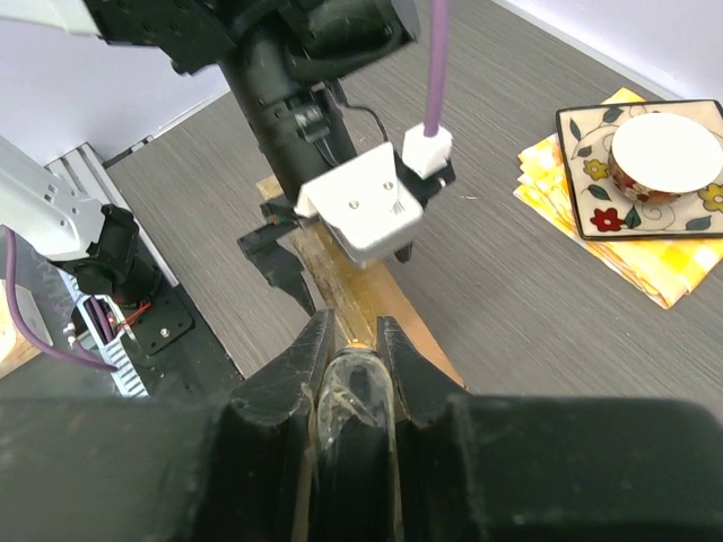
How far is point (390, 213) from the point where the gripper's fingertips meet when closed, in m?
0.080

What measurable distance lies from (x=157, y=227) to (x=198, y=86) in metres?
0.303

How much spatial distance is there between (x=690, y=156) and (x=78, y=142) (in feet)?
2.880

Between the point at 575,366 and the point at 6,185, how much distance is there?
0.577 m

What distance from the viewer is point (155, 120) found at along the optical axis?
77.8 cm

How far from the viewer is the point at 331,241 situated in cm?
38.3

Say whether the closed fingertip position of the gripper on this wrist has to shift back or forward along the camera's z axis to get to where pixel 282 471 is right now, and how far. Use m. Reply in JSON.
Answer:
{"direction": "back", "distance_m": 0.095}

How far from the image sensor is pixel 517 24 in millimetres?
745

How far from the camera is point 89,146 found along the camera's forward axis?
735 mm

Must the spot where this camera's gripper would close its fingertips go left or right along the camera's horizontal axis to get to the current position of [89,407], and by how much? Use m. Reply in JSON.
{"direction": "left", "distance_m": 0.018}

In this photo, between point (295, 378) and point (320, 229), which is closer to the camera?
point (295, 378)

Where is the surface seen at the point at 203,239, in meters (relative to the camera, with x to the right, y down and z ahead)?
(-0.224, -0.043, 0.621)

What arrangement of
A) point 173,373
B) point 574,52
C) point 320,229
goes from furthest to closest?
point 574,52 → point 173,373 → point 320,229

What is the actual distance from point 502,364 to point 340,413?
45.5cm

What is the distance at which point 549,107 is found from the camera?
0.657 metres

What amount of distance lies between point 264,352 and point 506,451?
1.740ft

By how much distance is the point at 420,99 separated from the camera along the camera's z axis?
0.690 meters

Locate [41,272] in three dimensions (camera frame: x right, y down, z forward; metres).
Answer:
(-0.456, 0.003, 0.620)

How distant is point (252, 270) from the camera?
1.939 feet

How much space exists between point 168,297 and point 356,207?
0.448 metres

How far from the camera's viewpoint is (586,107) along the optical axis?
0.613 metres

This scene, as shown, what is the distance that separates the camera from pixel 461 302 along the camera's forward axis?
0.539 metres

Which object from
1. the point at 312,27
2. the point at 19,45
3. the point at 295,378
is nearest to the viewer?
the point at 295,378

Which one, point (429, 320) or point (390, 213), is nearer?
point (390, 213)

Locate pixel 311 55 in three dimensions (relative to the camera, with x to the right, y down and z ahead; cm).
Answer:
(-2.9, -11.9, 24.5)

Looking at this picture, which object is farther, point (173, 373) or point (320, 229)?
point (173, 373)

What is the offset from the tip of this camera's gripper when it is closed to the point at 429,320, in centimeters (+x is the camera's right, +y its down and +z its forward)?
(8.3, 4.2, 38.4)
